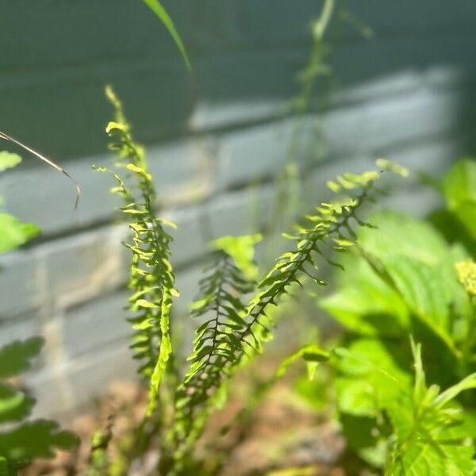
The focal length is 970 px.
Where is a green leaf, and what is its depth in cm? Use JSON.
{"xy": [402, 238], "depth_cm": 71.9}
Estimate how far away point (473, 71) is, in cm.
94.5
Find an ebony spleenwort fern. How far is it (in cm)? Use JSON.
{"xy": [143, 256], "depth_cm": 49.8}
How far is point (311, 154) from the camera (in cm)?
81.9
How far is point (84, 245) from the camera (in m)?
0.705
